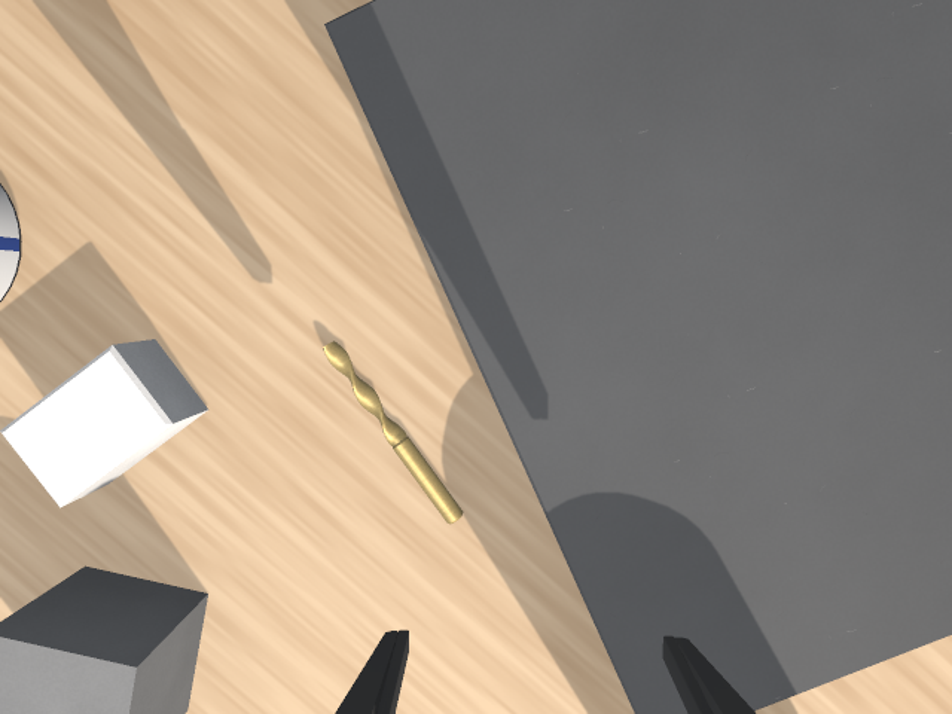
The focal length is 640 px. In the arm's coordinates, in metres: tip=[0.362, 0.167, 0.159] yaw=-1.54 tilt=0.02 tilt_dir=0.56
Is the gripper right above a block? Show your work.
Block: pixel (104, 420)
Where the gripper would land: (523, 534)
Gap right in the picture ≈ -0.112 m
Gap up in the picture ≈ 0.037 m
Picture right, in the arm's axes = (cos(yaw), sin(yaw)) = (cos(-1.54), sin(-1.54)) = (0.031, -1.000)
Picture up, in the arm's axes = (-sin(yaw), cos(yaw)) = (1.000, 0.031)
Move = gap right · picture right + gap up · picture up = -0.112 · (0.031, -1.000) + 0.037 · (1.000, 0.031) = (0.034, 0.113) m
Target = tip + move = (0.362, 0.167) + (0.034, 0.113) = (0.396, 0.280) m
Length of the move = √(0.034² + 0.113²) = 0.118 m
Lined up (within 0.02 m)? 0.118 ≥ 0.02, so no
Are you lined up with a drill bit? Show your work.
Drill bit: pixel (396, 436)
Where the gripper would land: (523, 534)
Gap right in the picture ≈ -0.037 m
Gap up in the picture ≈ 0.030 m
Picture right, in the arm's axes = (cos(yaw), sin(yaw)) = (cos(-1.54), sin(-1.54)) = (0.031, -1.000)
Picture up, in the arm's axes = (-sin(yaw), cos(yaw)) = (1.000, 0.031)
Move = gap right · picture right + gap up · picture up = -0.037 · (0.031, -1.000) + 0.030 · (1.000, 0.031) = (0.029, 0.038) m
Target = tip + move = (0.362, 0.167) + (0.029, 0.038) = (0.391, 0.205) m
Length of the move = √(0.029² + 0.038²) = 0.048 m
Lined up (within 0.02 m)? 0.048 ≥ 0.02, so no
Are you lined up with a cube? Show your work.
Cube: pixel (101, 647)
Where the gripper would land: (523, 534)
Gap right in the picture ≈ -0.108 m
Gap up in the picture ≈ -0.019 m
Picture right, in the arm's axes = (cos(yaw), sin(yaw)) = (cos(-1.54), sin(-1.54)) = (0.031, -1.000)
Picture up, in the arm's axes = (-sin(yaw), cos(yaw)) = (1.000, 0.031)
Move = gap right · picture right + gap up · picture up = -0.108 · (0.031, -1.000) + (-0.019) · (1.000, 0.031) = (-0.022, 0.107) m
Target = tip + move = (0.362, 0.167) + (-0.022, 0.107) = (0.340, 0.274) m
Length of the move = √((-0.022)² + 0.107²) = 0.109 m
Lined up (within 0.02 m)? 0.109 ≥ 0.02, so no
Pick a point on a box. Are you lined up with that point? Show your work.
Box: pixel (699, 304)
Where the gripper would land: (523, 534)
Gap right in the picture ≈ 0.041 m
Gap up in the picture ≈ 0.070 m
Picture right, in the arm's axes = (cos(yaw), sin(yaw)) = (cos(-1.54), sin(-1.54)) = (0.031, -1.000)
Picture up, in the arm's axes = (-sin(yaw), cos(yaw)) = (1.000, 0.031)
Move = gap right · picture right + gap up · picture up = 0.041 · (0.031, -1.000) + 0.070 · (1.000, 0.031) = (0.071, -0.039) m
Target = tip + move = (0.362, 0.167) + (0.071, -0.039) = (0.433, 0.128) m
Length of the move = √(0.071² + (-0.039)²) = 0.081 m
Lined up (within 0.02 m)? 0.081 ≥ 0.02, so no
